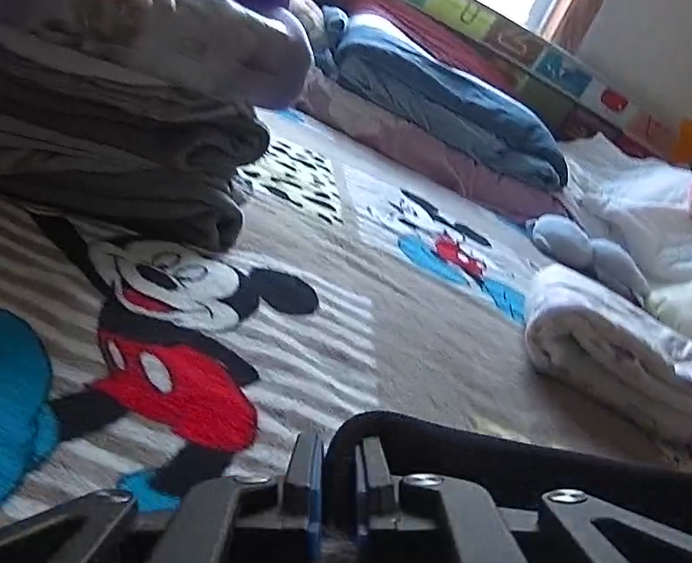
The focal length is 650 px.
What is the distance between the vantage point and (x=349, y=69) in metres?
1.201

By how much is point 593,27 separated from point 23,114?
1.659 metres

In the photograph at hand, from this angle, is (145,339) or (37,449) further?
(145,339)

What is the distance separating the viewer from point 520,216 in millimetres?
1264

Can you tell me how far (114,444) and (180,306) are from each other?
0.435ft

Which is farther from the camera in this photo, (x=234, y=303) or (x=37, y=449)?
(x=234, y=303)

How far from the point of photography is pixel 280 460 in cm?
29.3

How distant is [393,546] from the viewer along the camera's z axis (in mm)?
99

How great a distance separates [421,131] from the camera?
48.68 inches

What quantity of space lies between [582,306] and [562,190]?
855mm

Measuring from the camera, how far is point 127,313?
0.339 metres

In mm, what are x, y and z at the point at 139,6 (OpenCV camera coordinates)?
(-113, -152, 327)

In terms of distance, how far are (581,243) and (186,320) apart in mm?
899

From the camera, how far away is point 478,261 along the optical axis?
32.00 inches

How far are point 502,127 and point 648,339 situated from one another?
32.48 inches

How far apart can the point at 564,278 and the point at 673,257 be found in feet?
2.500

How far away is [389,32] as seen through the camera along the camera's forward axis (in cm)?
129.8

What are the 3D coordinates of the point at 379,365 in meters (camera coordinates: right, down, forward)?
(0.022, 0.055, 0.426)

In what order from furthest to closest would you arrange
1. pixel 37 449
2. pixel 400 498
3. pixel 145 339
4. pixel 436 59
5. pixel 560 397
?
pixel 436 59 > pixel 560 397 > pixel 145 339 > pixel 37 449 > pixel 400 498

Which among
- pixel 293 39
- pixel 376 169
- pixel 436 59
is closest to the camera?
pixel 293 39

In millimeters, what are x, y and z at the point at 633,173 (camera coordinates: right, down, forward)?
(704, -267, 1481)

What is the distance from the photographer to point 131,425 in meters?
0.264

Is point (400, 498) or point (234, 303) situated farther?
point (234, 303)
